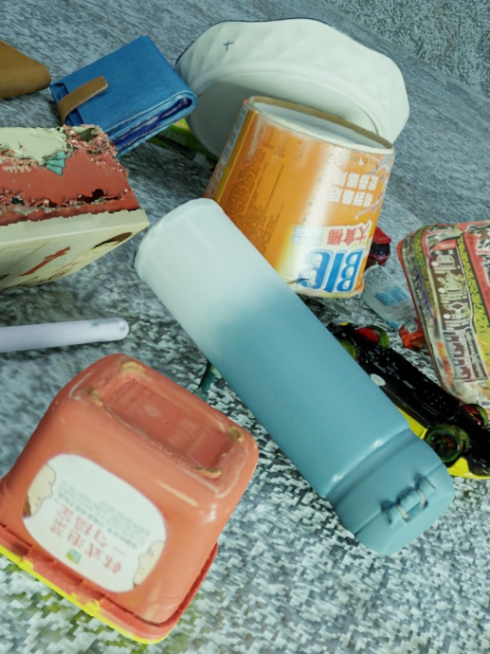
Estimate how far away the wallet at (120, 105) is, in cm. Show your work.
Edge pixels: (64, 122), (168, 61)
True size parallel to the image plane ≈ 10.3 cm
Apparent size = √((168 − 64)² + (122 − 61)²) = 121 px
Focal length ≈ 870 px
Depth = focal length × true size / apparent size = 870 × 10.3 / 121 = 74.1 cm
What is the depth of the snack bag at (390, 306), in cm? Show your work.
Edge pixels: (363, 276), (426, 347)
True size parallel to the image plane ≈ 7.9 cm
Apparent size = √((426 − 363)² + (347 − 276)²) = 95 px
Depth = focal length × true size / apparent size = 870 × 7.9 / 95 = 72.3 cm
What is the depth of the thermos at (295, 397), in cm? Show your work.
Edge pixels: (163, 218), (425, 531)
True size parallel to the image plane ≈ 22.7 cm
Apparent size = √((425 − 163)² + (531 − 218)²) = 408 px
Depth = focal length × true size / apparent size = 870 × 22.7 / 408 = 48.4 cm
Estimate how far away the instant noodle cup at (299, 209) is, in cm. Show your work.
Edge pixels: (341, 118), (297, 293)
True size parallel to the image plane ≈ 13.9 cm
Apparent size = √((341 − 297)² + (293 − 118)²) = 180 px
Depth = focal length × true size / apparent size = 870 × 13.9 / 180 = 67.2 cm
